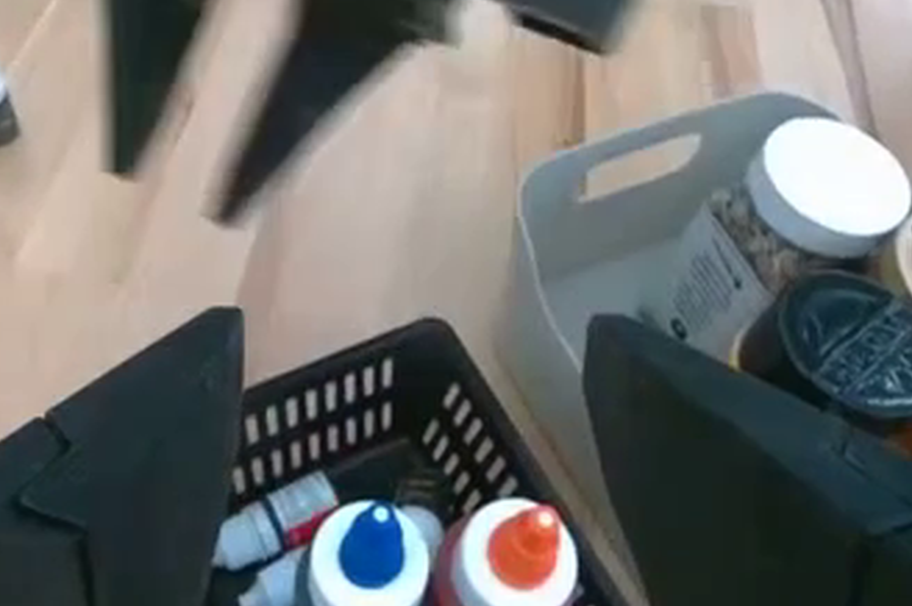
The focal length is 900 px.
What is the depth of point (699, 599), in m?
0.079
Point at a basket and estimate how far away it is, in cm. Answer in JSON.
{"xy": [390, 410], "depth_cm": 31.1}
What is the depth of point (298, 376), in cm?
27.8
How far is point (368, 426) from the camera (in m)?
0.312
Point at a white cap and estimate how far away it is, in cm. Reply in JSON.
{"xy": [829, 184], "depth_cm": 26.7}
